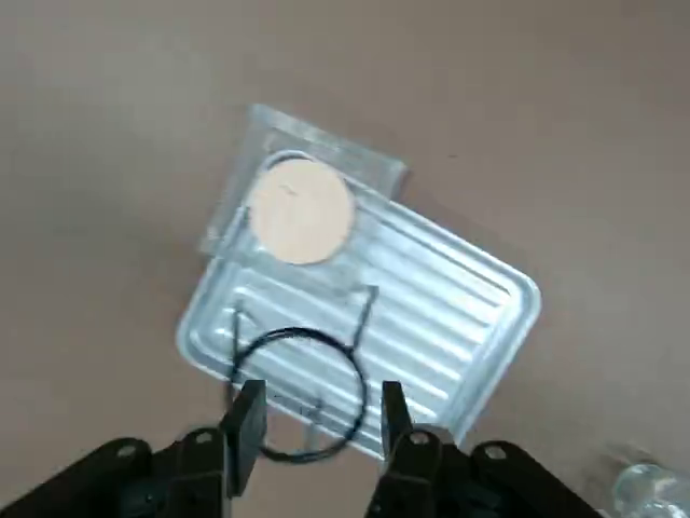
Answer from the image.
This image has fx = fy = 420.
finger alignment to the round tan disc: Left: 1.3 in / up: 2.8 in.
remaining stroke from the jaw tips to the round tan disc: 7.5 in.
